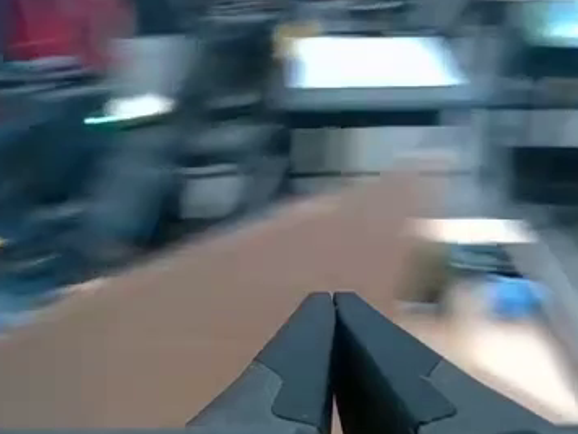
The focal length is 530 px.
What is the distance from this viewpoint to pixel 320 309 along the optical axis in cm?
9.2

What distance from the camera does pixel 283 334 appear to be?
0.08 m

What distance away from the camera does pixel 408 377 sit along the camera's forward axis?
0.07m

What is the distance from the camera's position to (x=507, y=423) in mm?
57

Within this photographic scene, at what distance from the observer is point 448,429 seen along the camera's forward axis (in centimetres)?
5.5

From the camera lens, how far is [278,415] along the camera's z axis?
0.191 ft
